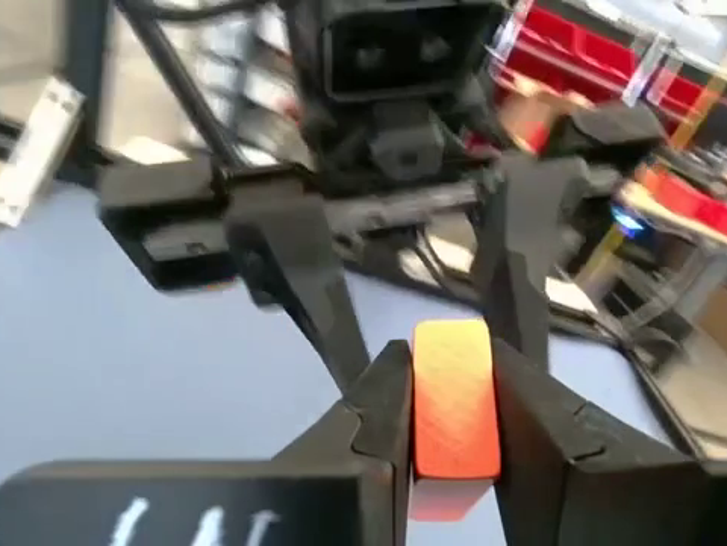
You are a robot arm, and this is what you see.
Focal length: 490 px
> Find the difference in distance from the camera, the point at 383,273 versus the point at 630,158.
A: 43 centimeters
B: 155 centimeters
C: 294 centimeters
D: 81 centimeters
A: 43 centimeters
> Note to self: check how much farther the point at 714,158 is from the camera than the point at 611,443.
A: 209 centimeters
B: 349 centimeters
B: 349 centimeters
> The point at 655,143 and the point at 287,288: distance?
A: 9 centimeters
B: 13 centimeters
B: 13 centimeters
